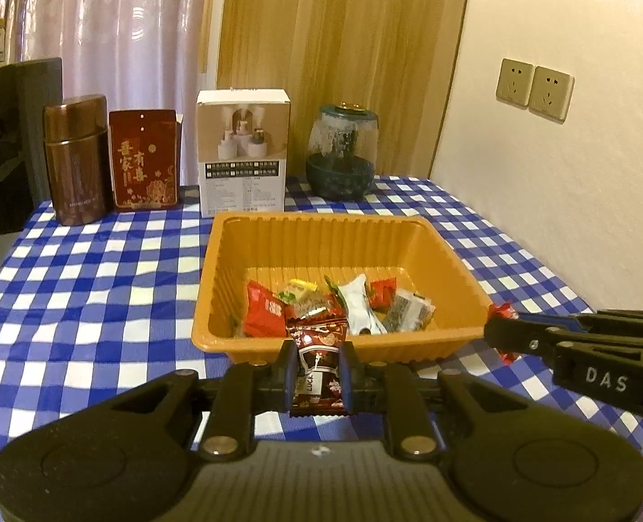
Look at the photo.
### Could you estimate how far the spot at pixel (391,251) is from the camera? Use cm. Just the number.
43.8

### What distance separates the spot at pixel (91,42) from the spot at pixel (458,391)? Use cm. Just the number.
155.3

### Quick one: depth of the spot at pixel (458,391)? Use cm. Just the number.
8.0

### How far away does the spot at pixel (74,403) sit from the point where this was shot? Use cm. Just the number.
21.0

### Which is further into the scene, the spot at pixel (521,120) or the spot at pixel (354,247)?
spot at pixel (521,120)

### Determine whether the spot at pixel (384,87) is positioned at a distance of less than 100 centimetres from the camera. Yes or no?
Yes.

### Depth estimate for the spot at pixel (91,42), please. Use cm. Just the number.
89.4

